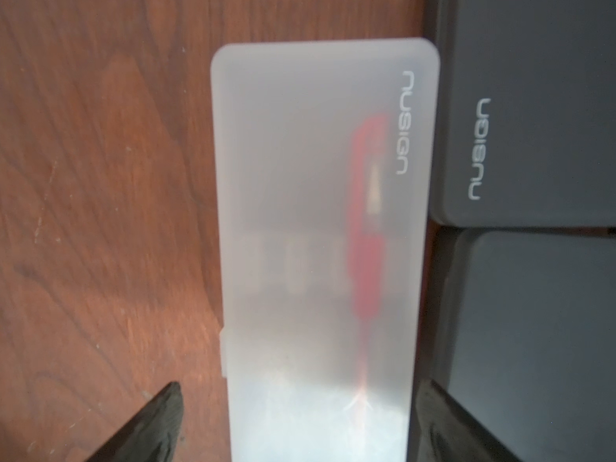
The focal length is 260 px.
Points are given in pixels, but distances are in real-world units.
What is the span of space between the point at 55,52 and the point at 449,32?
14.7 cm

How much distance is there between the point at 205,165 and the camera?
108 millimetres

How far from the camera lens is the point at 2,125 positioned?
110mm

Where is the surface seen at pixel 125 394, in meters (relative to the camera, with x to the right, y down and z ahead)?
(-0.090, 0.075, 0.126)

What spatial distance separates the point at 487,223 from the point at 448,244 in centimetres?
1.3

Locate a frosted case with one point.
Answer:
(323, 240)

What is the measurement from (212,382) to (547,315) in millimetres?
136

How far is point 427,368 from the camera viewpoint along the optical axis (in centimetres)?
9.9

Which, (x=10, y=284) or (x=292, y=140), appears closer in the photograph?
(x=292, y=140)

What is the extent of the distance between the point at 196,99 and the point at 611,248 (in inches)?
6.08

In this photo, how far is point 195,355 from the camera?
0.120 metres

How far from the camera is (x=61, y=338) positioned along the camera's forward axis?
12.3cm

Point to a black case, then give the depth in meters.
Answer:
[563,342], 0.093 meters

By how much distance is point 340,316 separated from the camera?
3.92 inches

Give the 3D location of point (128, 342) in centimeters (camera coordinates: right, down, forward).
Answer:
(-8.4, 4.9, 12.1)

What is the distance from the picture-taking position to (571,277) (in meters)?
0.089

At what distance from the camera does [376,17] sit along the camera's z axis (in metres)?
0.099

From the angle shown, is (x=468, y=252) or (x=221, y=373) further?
(x=221, y=373)
